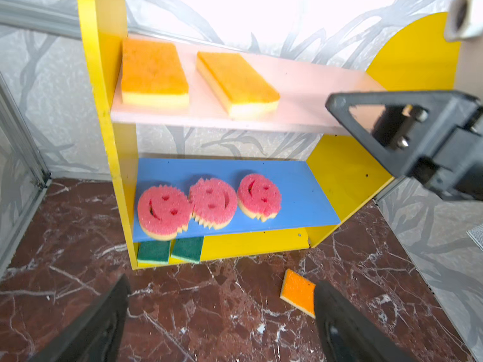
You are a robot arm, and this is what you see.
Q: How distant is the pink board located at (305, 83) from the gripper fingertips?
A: around 14.3 inches
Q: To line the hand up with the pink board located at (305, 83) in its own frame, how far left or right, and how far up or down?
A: 5.9 inches to the right, 1.9 inches up
